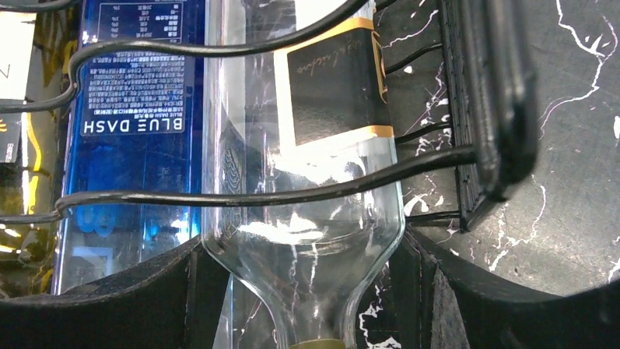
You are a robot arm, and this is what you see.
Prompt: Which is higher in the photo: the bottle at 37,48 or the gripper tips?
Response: The bottle at 37,48

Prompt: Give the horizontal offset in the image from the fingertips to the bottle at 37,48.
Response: 14.2 centimetres to the left

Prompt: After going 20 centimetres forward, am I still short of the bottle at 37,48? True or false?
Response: False

